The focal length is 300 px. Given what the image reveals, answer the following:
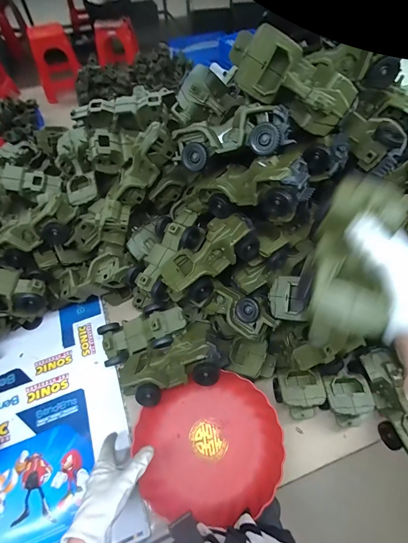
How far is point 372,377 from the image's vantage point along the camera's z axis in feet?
1.745

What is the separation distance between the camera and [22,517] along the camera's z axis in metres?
0.487

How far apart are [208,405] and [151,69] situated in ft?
7.541

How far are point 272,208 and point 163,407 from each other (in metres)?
0.408

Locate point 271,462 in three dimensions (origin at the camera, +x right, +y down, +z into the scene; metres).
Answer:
(0.111, 0.313, 0.484)

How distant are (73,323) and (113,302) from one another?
103 millimetres

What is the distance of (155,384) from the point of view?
0.512 meters

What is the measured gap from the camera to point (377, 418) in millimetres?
536

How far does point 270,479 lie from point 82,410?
14.46 inches

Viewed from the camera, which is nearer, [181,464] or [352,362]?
[181,464]

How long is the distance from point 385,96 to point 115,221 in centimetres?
53.3

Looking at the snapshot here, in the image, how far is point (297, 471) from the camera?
20.80 inches

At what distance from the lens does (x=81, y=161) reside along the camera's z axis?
0.678m

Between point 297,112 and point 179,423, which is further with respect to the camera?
point 179,423

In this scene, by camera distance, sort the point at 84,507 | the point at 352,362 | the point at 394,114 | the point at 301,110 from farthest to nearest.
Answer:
1. the point at 352,362
2. the point at 394,114
3. the point at 301,110
4. the point at 84,507

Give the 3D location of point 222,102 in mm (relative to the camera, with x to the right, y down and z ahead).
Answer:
(34, -315, 550)

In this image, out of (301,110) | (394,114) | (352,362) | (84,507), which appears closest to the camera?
(84,507)

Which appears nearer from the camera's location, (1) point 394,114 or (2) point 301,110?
(2) point 301,110

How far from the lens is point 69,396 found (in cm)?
59.7

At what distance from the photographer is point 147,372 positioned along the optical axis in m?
0.497

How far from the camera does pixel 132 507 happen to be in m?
0.495

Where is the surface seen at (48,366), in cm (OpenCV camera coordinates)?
(-33.1, 20.2, 62.9)

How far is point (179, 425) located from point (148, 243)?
35.8cm
